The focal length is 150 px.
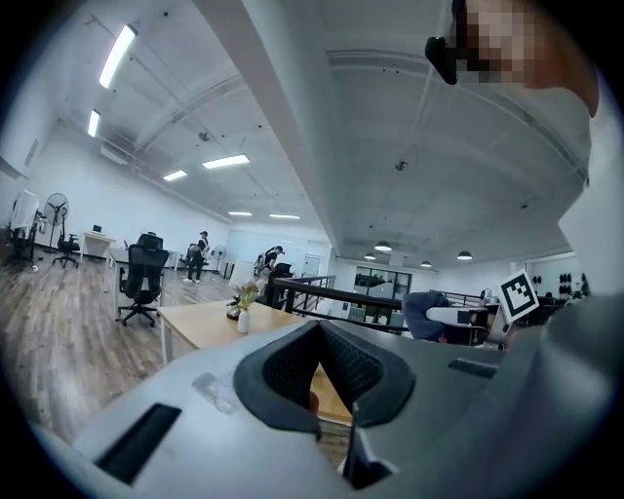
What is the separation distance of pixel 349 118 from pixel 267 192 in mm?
3478

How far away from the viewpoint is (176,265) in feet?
13.872

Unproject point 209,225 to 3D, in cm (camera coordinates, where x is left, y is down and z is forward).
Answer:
(421.8, -91.6, 520.0)

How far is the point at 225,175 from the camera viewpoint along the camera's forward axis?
12.500 ft

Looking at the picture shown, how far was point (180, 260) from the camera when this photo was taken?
4.354m

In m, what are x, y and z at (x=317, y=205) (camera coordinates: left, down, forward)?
(-0.056, -0.657, 2.189)

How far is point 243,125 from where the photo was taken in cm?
213.3

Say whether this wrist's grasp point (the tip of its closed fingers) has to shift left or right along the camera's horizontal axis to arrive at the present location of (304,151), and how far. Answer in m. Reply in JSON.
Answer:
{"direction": "left", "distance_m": 0.085}

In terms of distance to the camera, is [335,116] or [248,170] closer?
[335,116]

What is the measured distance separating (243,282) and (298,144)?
1108 mm

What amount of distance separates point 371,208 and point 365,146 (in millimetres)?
2243

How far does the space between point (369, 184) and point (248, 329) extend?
3.683 meters

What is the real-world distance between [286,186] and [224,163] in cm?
207.7

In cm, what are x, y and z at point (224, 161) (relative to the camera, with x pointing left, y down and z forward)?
(160.7, -157.6, 220.5)

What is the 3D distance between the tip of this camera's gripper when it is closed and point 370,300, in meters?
1.143

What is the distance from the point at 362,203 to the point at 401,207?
3.756 ft

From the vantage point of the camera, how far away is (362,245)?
6.354m

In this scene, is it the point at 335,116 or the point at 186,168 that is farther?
the point at 186,168

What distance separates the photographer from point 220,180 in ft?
13.398

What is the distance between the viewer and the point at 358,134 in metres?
2.050

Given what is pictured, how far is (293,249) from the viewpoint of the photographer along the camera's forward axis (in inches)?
219.61

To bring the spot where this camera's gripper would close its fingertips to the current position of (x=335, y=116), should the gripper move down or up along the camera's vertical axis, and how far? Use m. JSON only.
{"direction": "up", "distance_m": 2.042}

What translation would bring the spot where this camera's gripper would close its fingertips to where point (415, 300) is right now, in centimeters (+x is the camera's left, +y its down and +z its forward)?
(-16.3, 3.5, 10.1)

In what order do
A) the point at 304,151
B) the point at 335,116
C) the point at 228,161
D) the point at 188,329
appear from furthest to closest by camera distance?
the point at 228,161, the point at 335,116, the point at 304,151, the point at 188,329

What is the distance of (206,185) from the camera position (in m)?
4.364

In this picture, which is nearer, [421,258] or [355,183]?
[355,183]

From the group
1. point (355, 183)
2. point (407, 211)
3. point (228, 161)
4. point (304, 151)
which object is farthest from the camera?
point (407, 211)
